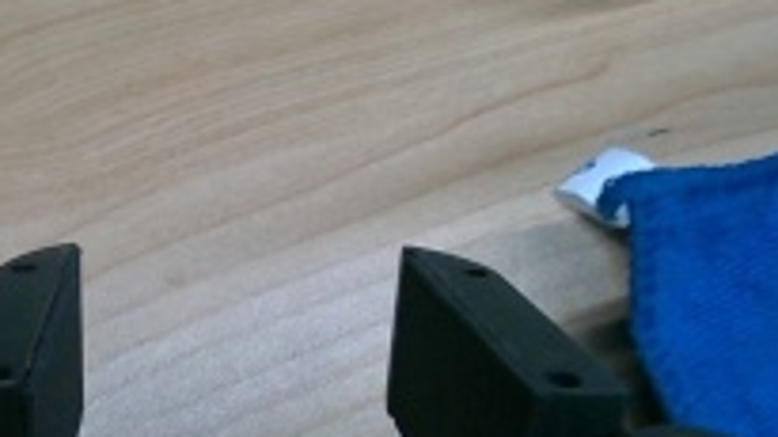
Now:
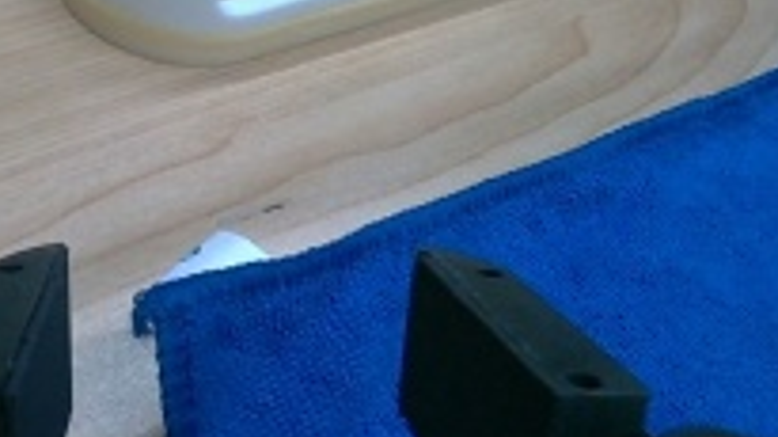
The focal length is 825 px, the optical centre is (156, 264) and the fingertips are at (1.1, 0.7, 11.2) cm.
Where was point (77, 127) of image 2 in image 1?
[459, 43]
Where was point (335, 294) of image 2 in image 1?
[763, 209]
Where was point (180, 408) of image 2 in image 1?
[644, 291]
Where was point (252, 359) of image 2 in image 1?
[687, 260]
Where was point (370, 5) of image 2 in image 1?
out of view
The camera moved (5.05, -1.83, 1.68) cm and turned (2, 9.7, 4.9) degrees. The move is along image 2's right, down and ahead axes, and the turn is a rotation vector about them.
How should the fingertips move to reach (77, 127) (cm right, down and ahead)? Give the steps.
Same point in image 1: (459, 43)
Lens distortion: small
Corrected for the turn = (459, 43) rotated by (-2, -9.7, -4.9) degrees = (289, 65)
Parallax in x = 289 - 77 = 212 px
Pixels from centre = 289 - 156 = 133 px
Depth = (focal length × move right - pixels from centre × move ahead) / parallax = (825 × 5.05 - 133 × 1.68) / 212 = (4166.25 - 223.44) / 212 = 3942.81 / 212 = 18.6 cm
Right of the camera = (x - centre x) × depth / focal length = (77 - 156) × 18.6 / 825 = -1.8 cm
Down from the camera = (y - centre y) × depth / focal length = (127 - 264) × 18.6 / 825 = -3.1 cm
From the fingertips = (right, down, depth) - fingertips = (-1.8, -3.1, 18.6) - (1.1, 0.7, 11.2) = (-2.9, -3.8, 7.4) cm
Between the fingers? no
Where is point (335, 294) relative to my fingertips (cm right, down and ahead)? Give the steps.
Same point in image 1: (763, 209)
Lens distortion: small
Corrected for the turn = (763, 209) rotated by (-2, -9.7, -4.9) degrees = (564, 201)
Parallax in x = 564 - 335 = 229 px
Pixels from centre = 564 - 156 = 408 px
Depth = (focal length × move right - pixels from centre × move ahead) / parallax = (825 × 5.05 - 408 × 1.68) / 229 = (4166.25 - 685.44) / 229 = 3480.81 / 229 = 15.2 cm
Right of the camera = (x - centre x) × depth / focal length = (335 - 156) × 15.2 / 825 = 3.3 cm
Down from the camera = (y - centre y) × depth / focal length = (294 - 264) × 15.2 / 825 = 0.6 cm
From the fingertips = (right, down, depth) - fingertips = (3.3, 0.6, 15.2) - (1.1, 0.7, 11.2) = (2.2, -0.1, 4.0) cm
Between the fingers? no
